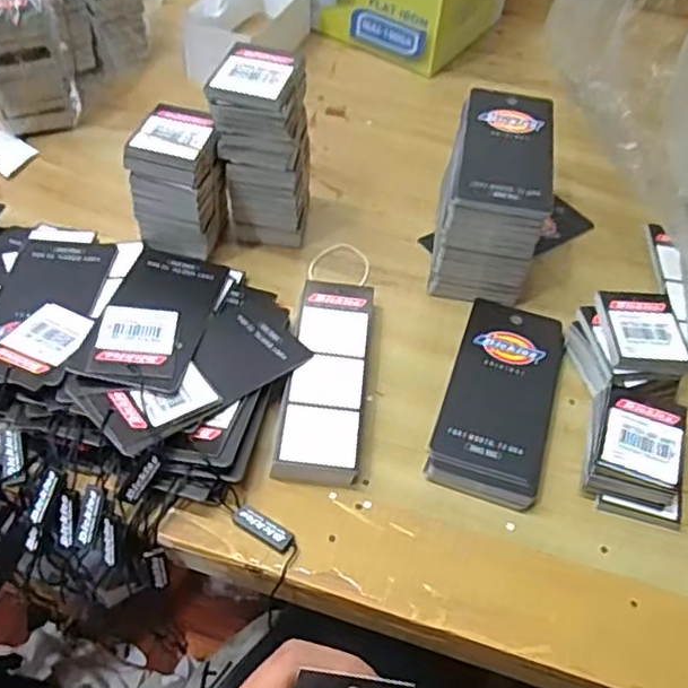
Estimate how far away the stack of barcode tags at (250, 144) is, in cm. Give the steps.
Edge pixels: (252, 45), (264, 245)
Actual size ≈ 11.3 cm
Size in pixels = √((264 - 252)² + (245 - 45)²) = 200 px
Focal length ≈ 700 px
Depth = focal length · actual size / size in pixels = 700 · 11.3 / 200 = 39.6 cm
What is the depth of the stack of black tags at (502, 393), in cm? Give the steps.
Edge pixels: (526, 312), (475, 497)
Actual size ≈ 9.8 cm
Size in pixels = √((526 - 475)² + (497 - 312)²) = 192 px
Depth = focal length · actual size / size in pixels = 700 · 9.8 / 192 = 35.7 cm
